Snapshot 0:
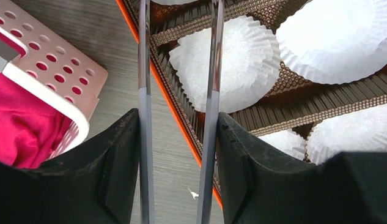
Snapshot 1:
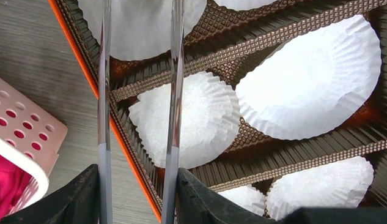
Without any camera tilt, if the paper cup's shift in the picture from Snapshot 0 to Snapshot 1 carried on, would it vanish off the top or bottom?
Bottom.
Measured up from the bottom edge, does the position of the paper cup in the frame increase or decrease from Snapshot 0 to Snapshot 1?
Decrease.
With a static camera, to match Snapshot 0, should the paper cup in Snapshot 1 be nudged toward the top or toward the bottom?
Toward the top.
